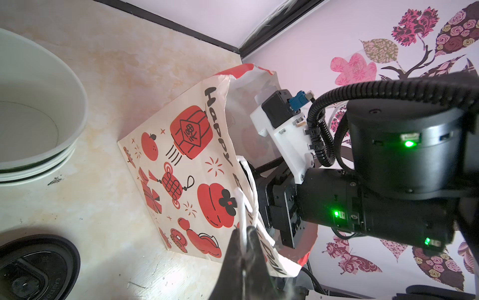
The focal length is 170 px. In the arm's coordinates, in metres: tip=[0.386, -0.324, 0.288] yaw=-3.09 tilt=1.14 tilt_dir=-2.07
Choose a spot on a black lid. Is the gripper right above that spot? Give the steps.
Black lid: at (42, 276)
Going straight down, the gripper lands at: (107, 230)
Error right in the image: about -0.055 m
Error up in the image: about -0.040 m
Image right, in the arm's axes = (cos(yaw), sin(yaw)) = (cos(-3.09), sin(-3.09)) = (-0.999, -0.052)
Image up, in the arm's axes = (-sin(yaw), cos(yaw)) = (0.052, -0.999)
Move = error right * image right + error up * image up = -0.055 * (-0.999, -0.052) + (-0.040) * (0.052, -0.999) = (0.053, 0.043) m
Goal = tip + move = (0.386, -0.324) + (0.053, 0.043) = (0.439, -0.281) m
Distance to move = sqrt(0.053^2 + 0.043^2) = 0.068 m
Lined up (within 0.02 m)? 0.068 >= 0.02, so no
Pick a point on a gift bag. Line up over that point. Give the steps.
Gift bag: at (178, 152)
Going straight down, the gripper lands at: (107, 230)
Error right in the image: about 0.012 m
Error up in the image: about 0.080 m
Image right, in the arm's axes = (cos(yaw), sin(yaw)) = (cos(-3.09), sin(-3.09)) = (-0.999, -0.052)
Image up, in the arm's axes = (-sin(yaw), cos(yaw)) = (0.052, -0.999)
Move = error right * image right + error up * image up = 0.012 * (-0.999, -0.052) + 0.080 * (0.052, -0.999) = (-0.008, -0.081) m
Goal = tip + move = (0.386, -0.324) + (-0.008, -0.081) = (0.378, -0.405) m
Distance to move = sqrt((-0.008)^2 + (-0.081)^2) = 0.081 m
Lined up before moving (within 0.02 m)? 0.081 >= 0.02, so no
